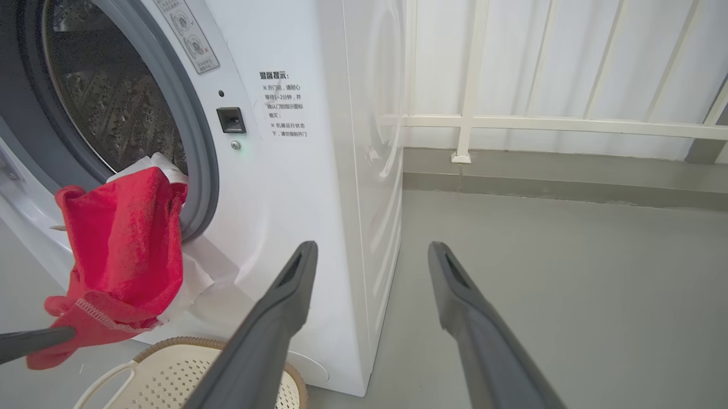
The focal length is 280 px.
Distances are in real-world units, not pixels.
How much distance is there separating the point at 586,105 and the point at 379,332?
1.127m

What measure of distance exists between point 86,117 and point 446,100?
1122 mm

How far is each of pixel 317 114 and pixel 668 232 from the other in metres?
1.185

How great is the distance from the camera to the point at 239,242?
341mm

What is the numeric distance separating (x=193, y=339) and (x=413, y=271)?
1.729 ft

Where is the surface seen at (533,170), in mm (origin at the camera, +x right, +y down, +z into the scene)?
(669, -221, 1080)

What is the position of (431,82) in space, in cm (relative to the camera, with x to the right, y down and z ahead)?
(27.9, -58.4, 112.0)

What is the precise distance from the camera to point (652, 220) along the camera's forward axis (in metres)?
0.884

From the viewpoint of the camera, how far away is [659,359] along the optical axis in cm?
51.4

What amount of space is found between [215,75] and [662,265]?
109.0 centimetres

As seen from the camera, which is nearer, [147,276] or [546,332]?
[147,276]

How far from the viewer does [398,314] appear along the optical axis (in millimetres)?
650

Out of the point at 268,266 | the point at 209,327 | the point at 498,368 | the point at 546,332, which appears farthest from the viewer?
the point at 546,332

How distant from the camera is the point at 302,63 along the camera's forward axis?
7.52 inches

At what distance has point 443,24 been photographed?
1.005m

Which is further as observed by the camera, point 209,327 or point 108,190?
point 209,327

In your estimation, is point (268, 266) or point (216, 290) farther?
point (216, 290)

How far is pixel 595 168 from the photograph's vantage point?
41.66 inches

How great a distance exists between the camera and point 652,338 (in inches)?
21.71

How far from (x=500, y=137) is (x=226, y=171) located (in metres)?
1.250

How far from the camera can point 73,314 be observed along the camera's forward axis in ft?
0.748

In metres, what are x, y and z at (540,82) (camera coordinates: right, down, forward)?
(0.674, -0.548, 1.031)

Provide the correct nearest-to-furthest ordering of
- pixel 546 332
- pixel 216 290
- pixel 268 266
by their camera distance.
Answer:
pixel 268 266 → pixel 216 290 → pixel 546 332
